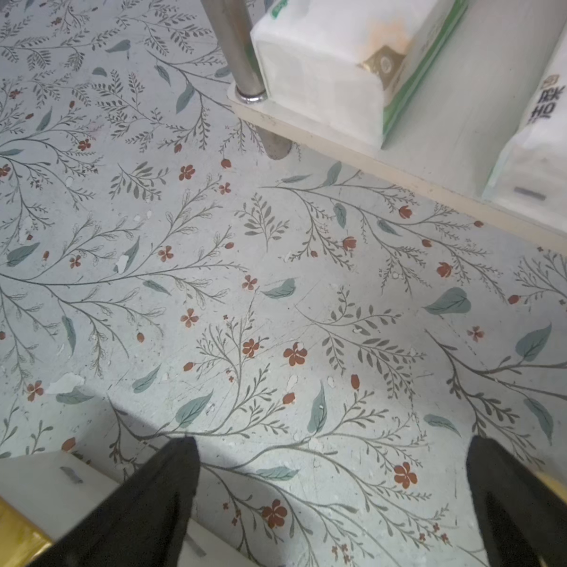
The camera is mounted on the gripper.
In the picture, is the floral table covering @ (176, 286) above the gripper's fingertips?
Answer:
yes
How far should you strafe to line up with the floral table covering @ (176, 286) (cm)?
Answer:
left 13.4 cm
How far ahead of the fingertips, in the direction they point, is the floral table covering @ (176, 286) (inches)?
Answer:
6.9 in
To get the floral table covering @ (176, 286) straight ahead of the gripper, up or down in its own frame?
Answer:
down
